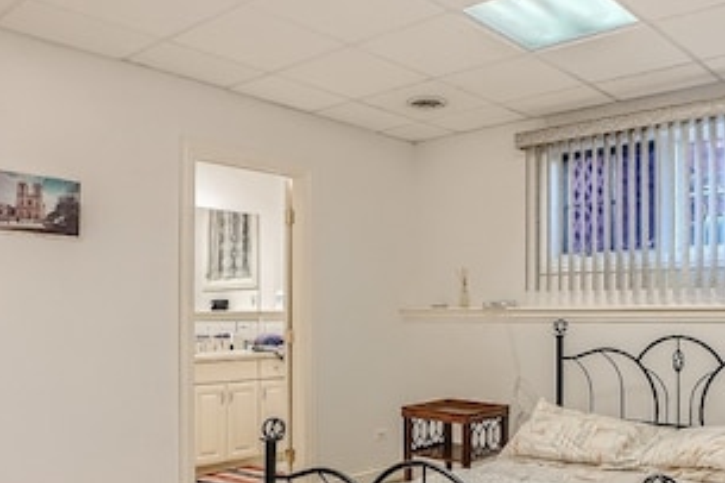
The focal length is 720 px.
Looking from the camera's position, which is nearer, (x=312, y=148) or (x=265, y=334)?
(x=312, y=148)

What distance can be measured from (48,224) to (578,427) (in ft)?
9.58

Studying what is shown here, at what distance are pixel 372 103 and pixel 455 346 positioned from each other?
186 cm

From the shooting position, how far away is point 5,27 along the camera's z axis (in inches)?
149

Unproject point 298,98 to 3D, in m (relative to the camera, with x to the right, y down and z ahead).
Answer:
(-0.39, -0.90, 4.79)

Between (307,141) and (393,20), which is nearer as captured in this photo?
(393,20)

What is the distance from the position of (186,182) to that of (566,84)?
7.67 feet

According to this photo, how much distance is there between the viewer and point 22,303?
3.79 m

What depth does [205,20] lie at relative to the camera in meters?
3.58

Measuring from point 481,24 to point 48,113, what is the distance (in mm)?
2238

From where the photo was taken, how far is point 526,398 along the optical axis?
483cm

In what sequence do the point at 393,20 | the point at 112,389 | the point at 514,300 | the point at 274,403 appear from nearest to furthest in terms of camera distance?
the point at 393,20 < the point at 112,389 < the point at 514,300 < the point at 274,403

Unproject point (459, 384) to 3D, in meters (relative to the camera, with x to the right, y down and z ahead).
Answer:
(0.74, 1.07, 5.26)

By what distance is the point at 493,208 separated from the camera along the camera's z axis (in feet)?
17.3

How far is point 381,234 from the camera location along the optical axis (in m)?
5.56

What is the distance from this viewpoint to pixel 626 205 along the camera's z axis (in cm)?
450

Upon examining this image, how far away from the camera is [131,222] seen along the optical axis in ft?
13.8

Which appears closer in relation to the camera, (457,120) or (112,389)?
(112,389)

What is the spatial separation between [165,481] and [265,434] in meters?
1.95

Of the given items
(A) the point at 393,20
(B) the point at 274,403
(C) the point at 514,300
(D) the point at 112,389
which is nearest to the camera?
(A) the point at 393,20

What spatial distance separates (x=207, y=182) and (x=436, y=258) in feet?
8.36

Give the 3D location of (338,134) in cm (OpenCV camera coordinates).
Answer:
(-15, -76, 534)

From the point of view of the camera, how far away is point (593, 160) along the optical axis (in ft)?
15.4
